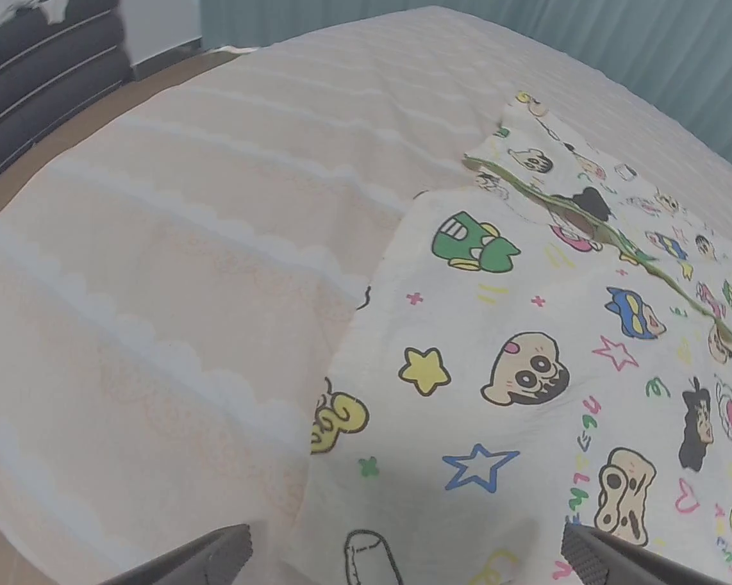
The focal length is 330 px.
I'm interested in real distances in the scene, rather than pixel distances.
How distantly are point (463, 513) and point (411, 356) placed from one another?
7.0 centimetres

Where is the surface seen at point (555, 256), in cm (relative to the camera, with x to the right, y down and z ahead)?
(11.5, -2.6, 18.7)

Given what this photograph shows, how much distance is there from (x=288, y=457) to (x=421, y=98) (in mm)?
377

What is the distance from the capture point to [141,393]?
0.125m

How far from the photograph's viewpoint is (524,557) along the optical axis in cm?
9.0

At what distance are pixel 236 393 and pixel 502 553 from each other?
0.124 m

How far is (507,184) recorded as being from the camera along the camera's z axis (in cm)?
24.6

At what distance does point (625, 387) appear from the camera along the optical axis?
0.446 feet

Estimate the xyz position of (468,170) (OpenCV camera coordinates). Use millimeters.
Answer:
(80, -101, 259)

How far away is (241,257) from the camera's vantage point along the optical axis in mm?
176

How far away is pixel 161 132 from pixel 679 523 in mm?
456

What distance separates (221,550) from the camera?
0.223ft

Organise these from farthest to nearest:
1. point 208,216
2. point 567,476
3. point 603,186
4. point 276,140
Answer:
point 603,186
point 276,140
point 208,216
point 567,476

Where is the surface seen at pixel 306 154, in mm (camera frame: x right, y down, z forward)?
(-45, -104, 247)

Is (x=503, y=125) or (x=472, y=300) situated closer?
(x=472, y=300)

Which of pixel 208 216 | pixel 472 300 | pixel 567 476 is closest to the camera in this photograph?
pixel 567 476

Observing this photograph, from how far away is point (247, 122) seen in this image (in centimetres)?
27.6

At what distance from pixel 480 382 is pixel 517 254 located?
87 mm

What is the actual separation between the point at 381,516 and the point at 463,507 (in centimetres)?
3.2

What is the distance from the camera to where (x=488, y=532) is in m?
0.096

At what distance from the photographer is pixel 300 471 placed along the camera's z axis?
0.112 meters

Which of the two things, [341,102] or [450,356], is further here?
[341,102]
